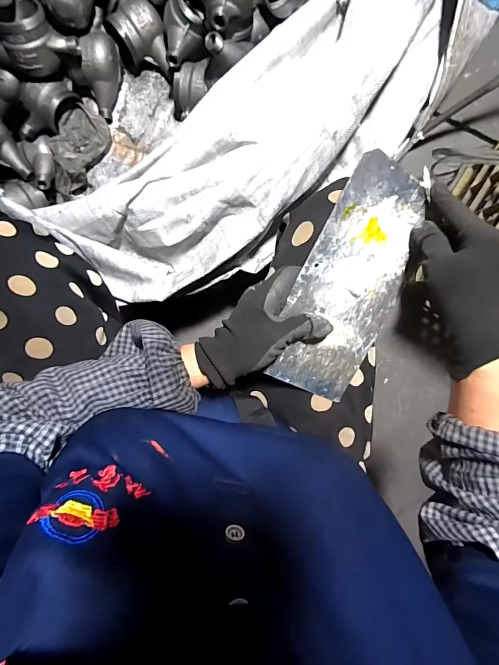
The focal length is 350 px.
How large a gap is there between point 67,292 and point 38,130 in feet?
1.39

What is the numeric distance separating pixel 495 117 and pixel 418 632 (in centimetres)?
97.1

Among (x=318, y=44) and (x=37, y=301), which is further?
(x=318, y=44)

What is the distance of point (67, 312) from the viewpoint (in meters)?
0.44

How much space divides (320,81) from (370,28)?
80mm

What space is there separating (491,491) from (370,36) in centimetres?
52.9

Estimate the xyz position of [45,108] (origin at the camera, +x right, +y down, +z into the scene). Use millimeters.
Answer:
(-364, -400, 627)

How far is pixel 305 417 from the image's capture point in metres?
0.39

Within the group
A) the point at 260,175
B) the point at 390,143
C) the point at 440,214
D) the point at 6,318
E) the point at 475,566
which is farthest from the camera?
the point at 390,143

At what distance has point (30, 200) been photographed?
2.216 ft

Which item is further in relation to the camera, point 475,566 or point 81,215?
point 81,215

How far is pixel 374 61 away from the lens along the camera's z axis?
0.45 metres

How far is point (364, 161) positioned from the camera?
1.070 feet

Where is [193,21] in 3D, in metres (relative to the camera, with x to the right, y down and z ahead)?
(-0.091, -0.508, 0.572)

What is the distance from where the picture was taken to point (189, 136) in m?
0.49

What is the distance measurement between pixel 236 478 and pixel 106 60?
71.8cm

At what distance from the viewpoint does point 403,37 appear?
1.468 ft

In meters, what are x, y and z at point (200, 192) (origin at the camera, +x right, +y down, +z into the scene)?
(-0.070, -0.199, 0.499)

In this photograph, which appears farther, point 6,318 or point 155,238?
point 155,238

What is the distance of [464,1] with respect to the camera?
0.51 metres

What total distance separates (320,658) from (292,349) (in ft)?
0.79

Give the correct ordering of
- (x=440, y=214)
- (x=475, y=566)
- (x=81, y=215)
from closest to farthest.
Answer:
(x=475, y=566)
(x=440, y=214)
(x=81, y=215)

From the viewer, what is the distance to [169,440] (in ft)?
0.83
